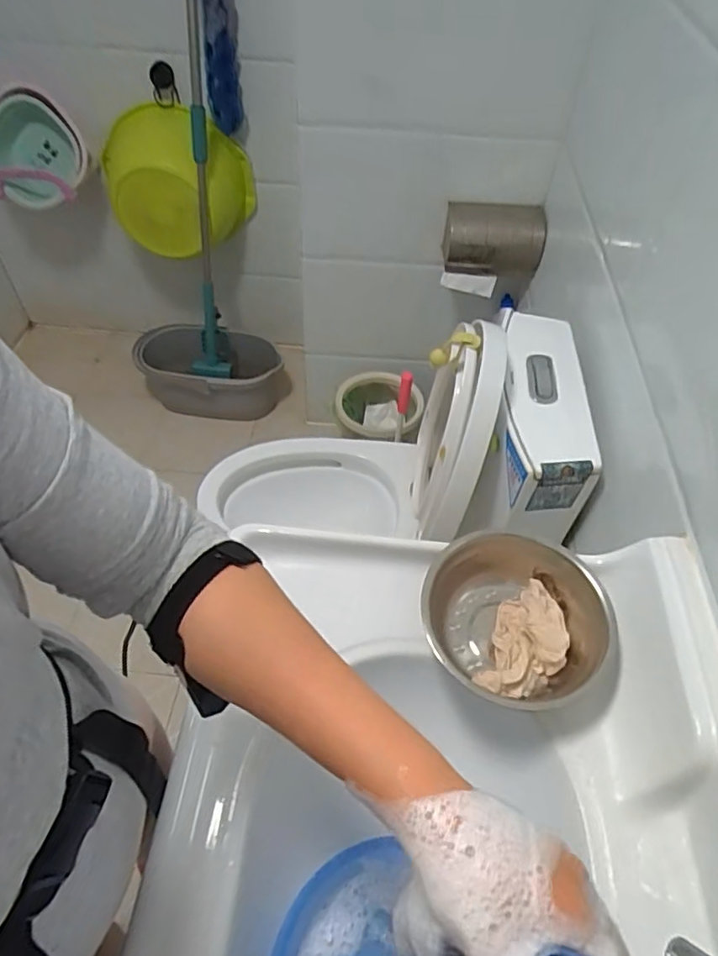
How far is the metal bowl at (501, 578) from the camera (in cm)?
62.8
